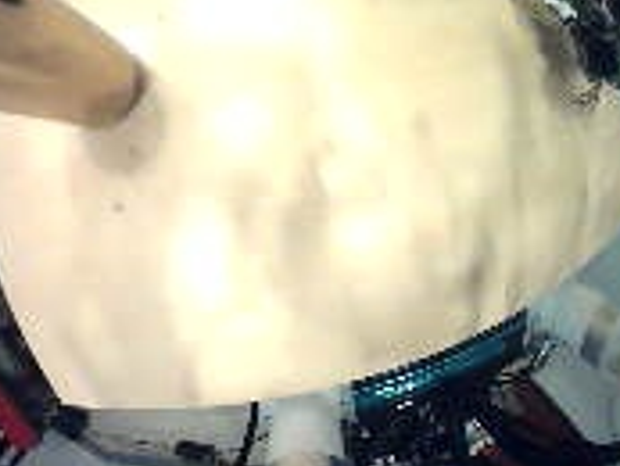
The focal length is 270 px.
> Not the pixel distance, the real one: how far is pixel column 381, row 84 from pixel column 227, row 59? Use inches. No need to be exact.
6 in.
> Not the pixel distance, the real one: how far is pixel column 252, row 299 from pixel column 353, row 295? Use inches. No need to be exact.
4 in.
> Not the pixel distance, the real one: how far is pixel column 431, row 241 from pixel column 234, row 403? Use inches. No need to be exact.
12 in.
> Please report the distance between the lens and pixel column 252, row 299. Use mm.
285 mm.
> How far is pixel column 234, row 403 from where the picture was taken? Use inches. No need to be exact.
12 in.
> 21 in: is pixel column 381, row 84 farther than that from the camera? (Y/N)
N.
